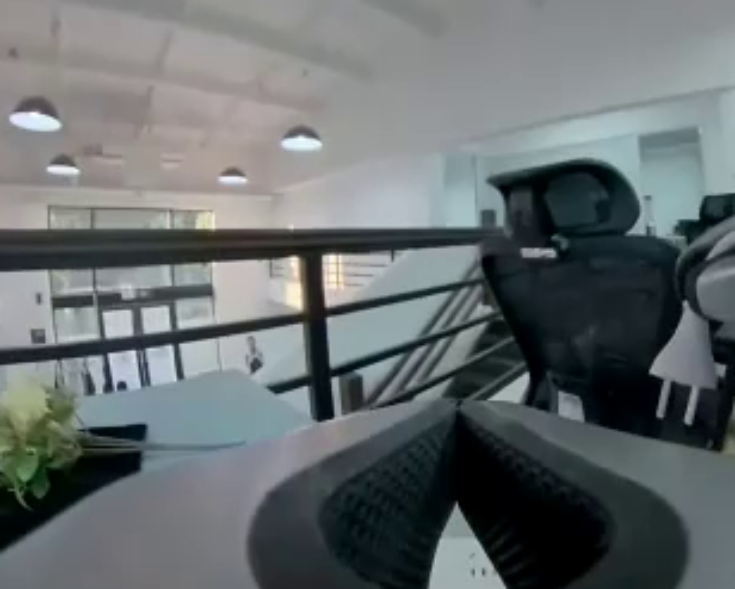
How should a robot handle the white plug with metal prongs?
It should grip the plug firmly by its insulated body and avoid touching or bending the prongs.
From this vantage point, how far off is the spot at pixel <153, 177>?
Depth: 5.97 m.
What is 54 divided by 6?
54 divided by 6 is 9.
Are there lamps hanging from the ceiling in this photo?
Yes, several dome-shaped lamps hang from the ceiling.
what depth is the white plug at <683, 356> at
It's roughly 0.11 m from the lens.
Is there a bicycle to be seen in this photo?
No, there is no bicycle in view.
